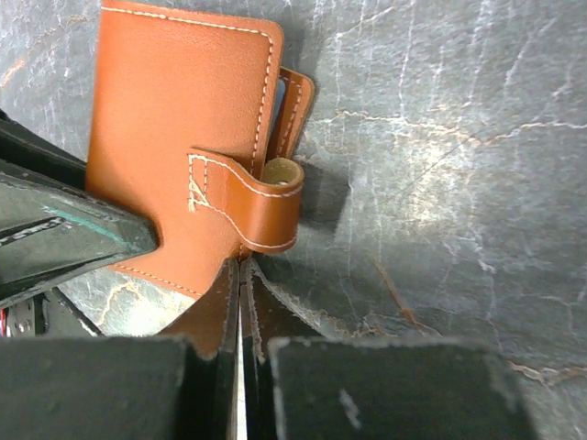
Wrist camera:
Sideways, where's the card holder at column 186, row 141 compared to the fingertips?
1.9 centimeters to the left
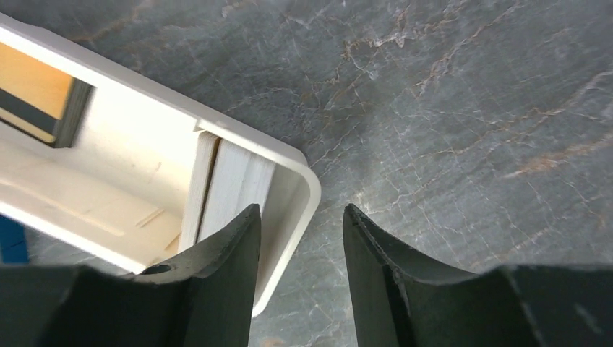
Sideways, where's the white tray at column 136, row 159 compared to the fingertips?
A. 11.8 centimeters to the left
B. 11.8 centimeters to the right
A
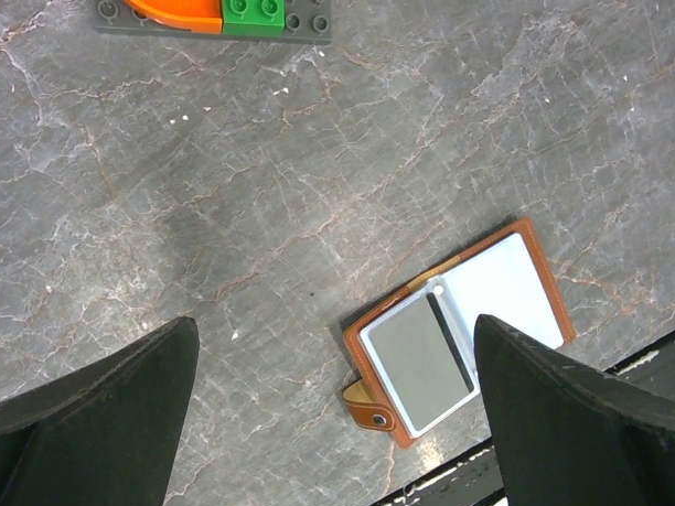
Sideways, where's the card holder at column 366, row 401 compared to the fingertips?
2.0 centimeters to the right
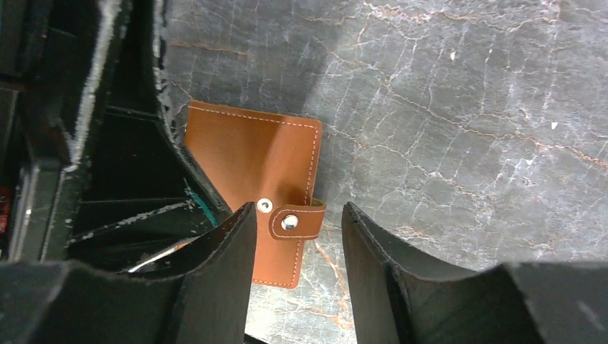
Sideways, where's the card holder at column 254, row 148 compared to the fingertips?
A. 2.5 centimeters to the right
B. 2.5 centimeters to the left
B
